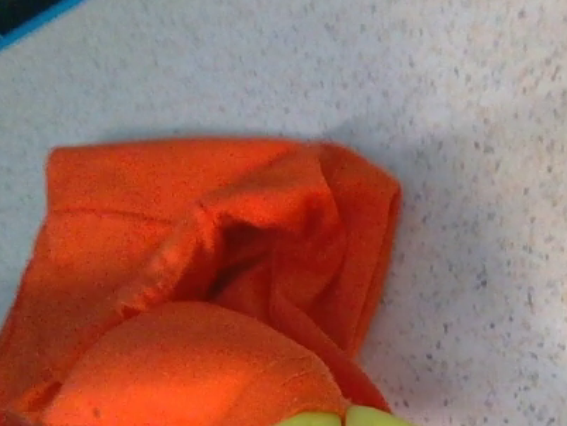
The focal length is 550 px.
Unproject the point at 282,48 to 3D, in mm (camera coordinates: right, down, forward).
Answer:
(0, -109, 372)

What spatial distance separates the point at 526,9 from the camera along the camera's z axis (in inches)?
11.35

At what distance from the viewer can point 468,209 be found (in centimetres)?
26.8

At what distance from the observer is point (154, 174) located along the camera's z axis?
0.361 m

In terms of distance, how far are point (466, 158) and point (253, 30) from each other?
19.1 cm

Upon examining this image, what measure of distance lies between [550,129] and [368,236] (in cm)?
10.4

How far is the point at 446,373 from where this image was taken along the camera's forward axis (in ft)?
0.811

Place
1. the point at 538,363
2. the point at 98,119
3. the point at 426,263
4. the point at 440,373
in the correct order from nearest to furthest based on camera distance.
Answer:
the point at 538,363 → the point at 440,373 → the point at 426,263 → the point at 98,119

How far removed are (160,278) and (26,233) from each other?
223 mm

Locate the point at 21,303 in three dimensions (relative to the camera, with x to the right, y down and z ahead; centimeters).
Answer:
(-17.5, 6.2, 38.6)

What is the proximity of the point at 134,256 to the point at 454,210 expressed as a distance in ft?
0.635

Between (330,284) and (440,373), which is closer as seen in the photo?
(440,373)

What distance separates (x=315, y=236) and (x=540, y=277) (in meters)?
0.108

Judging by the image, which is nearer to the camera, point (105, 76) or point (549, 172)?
point (549, 172)

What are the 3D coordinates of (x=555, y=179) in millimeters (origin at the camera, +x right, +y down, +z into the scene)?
(128, -16, 250)

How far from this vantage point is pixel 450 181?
0.278 m

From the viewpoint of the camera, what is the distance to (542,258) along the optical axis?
0.242m

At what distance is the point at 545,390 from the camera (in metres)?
0.223

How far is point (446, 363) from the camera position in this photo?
249 mm

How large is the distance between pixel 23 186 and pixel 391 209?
331 mm

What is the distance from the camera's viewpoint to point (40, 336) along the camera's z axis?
0.368 metres

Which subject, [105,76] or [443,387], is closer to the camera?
[443,387]

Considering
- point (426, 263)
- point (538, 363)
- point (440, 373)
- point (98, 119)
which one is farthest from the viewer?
point (98, 119)
